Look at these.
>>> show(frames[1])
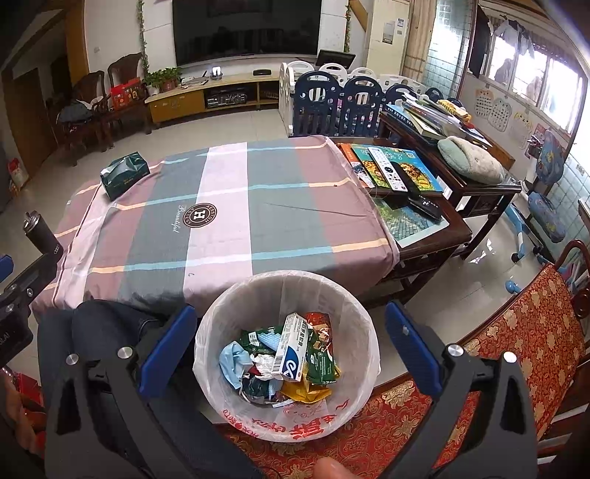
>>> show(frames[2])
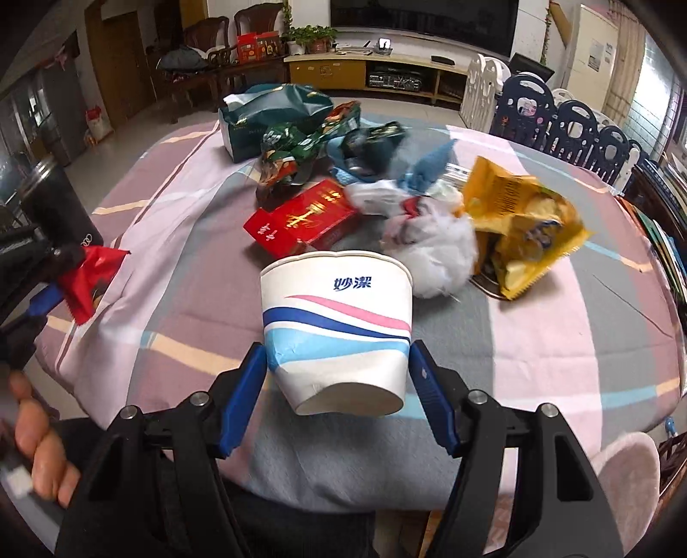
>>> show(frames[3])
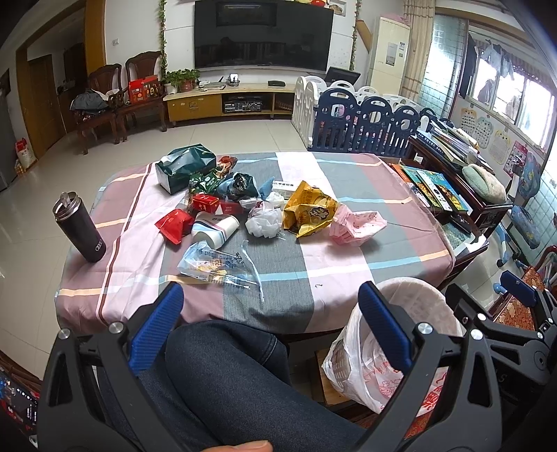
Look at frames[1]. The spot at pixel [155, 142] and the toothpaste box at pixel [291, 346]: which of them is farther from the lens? The spot at pixel [155, 142].
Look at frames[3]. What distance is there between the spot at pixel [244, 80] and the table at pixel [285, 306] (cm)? 276.3 cm.
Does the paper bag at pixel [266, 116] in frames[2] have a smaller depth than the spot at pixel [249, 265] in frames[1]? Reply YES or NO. YES.
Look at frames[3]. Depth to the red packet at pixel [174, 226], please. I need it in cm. 41.1 cm.
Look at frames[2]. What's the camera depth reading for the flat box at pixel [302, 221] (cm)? 21.9 cm.
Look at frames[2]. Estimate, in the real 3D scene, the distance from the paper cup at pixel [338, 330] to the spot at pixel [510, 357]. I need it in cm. 14.7 cm.
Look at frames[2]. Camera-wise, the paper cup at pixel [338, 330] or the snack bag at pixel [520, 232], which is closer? The paper cup.
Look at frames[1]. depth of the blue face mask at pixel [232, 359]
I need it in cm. 33.8 cm.
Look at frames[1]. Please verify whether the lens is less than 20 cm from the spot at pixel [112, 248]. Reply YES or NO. NO.
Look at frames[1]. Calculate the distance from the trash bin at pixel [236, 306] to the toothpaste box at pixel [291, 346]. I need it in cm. 12.1 cm.
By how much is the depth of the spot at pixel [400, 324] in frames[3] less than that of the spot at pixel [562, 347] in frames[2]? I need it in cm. 9.2 cm.
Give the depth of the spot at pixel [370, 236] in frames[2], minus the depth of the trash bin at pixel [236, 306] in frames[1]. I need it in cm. -13.8 cm.
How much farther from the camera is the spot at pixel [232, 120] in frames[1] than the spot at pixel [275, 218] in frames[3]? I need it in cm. 164.4 cm.
